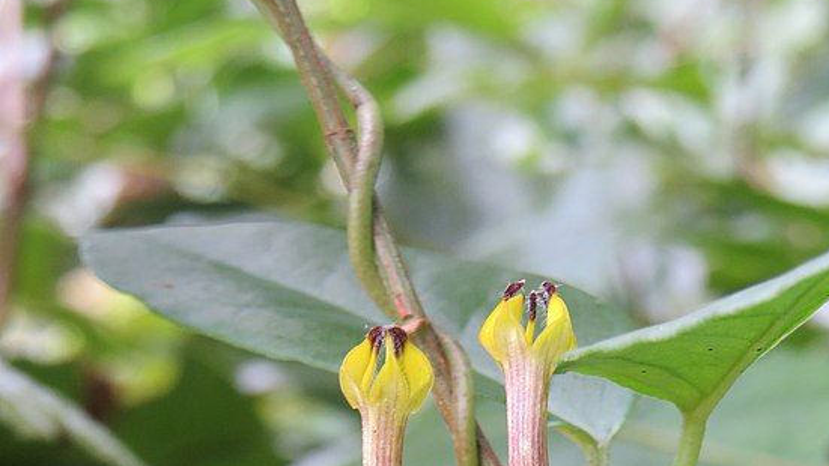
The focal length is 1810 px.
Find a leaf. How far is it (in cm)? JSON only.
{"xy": [322, 299], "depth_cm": 19.6}
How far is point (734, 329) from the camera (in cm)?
16.1
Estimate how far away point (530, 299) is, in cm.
17.0
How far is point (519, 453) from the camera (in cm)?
16.2
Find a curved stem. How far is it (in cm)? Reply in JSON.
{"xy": [366, 193], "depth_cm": 17.7}
